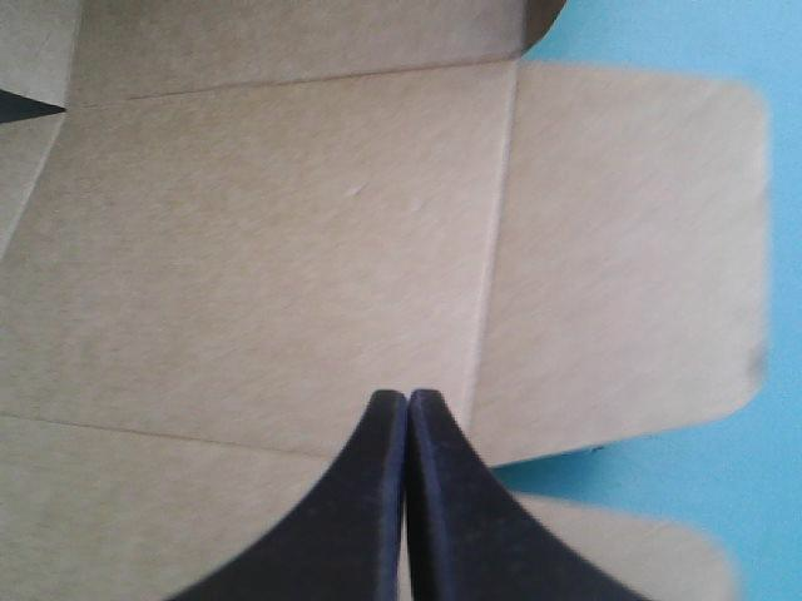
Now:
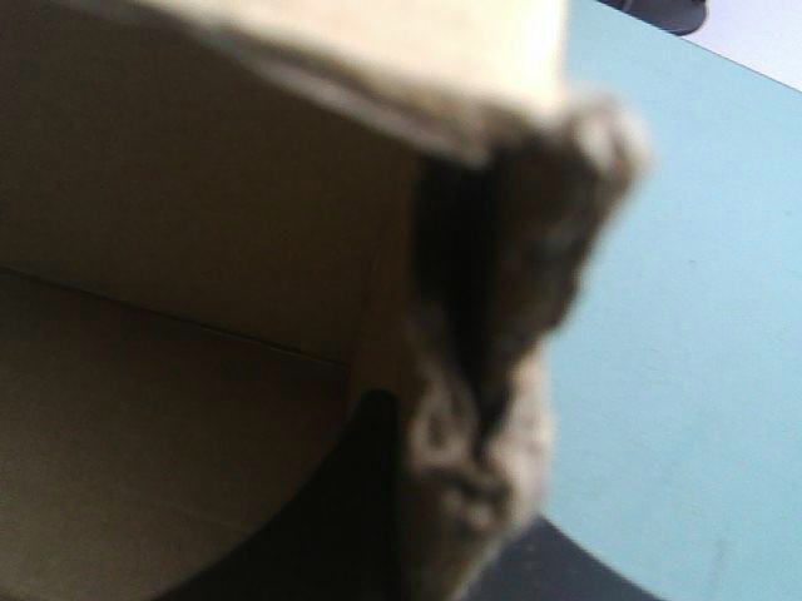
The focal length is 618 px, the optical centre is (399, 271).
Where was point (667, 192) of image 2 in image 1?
out of view
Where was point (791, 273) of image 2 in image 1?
out of view
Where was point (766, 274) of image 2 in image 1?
out of view
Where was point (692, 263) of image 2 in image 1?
out of view
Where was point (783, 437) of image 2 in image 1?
out of view
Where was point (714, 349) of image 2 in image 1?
[771, 41]
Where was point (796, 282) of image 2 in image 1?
out of view
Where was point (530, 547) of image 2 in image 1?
on the gripper
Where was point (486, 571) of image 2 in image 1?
on the gripper
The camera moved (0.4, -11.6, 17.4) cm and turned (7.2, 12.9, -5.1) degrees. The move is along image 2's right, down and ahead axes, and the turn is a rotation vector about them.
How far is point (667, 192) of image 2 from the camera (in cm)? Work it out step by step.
In image 1: out of view, so can't triangulate
Depth by eye: about 35.5 cm
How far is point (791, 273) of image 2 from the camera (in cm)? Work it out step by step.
In image 1: out of view, so can't triangulate
Depth by eye: about 33.9 cm
